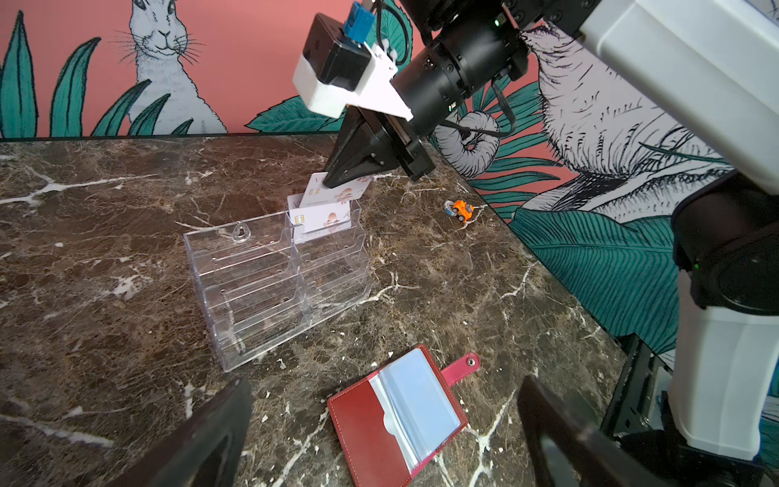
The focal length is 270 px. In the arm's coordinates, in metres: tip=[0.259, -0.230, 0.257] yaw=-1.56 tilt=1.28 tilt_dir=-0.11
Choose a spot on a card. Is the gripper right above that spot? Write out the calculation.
Card: pixel (323, 220)
Spot straight below the gripper: (287, 476)
Offset right in the picture ≈ -0.023 m (as if seen from straight overhead; perspective puts the point's pixel right of the landing spot)
Offset up in the picture ≈ 0.229 m
Picture right, in the arm's axes = (cos(yaw), sin(yaw)) = (cos(-1.56), sin(-1.56)) = (0.011, -1.000)
Picture up, in the arm's axes = (-sin(yaw), cos(yaw)) = (1.000, 0.011)
Move = offset right × picture right + offset up × picture up = -0.023 × (0.011, -1.000) + 0.229 × (1.000, 0.011) = (0.229, 0.026) m
Target = tip + move = (0.259, -0.230) + (0.229, 0.026) = (0.488, -0.204) m
Length of the move = √(0.229² + 0.026²) = 0.230 m
Lined up (within 0.02 m)? 0.230 ≥ 0.02, so no
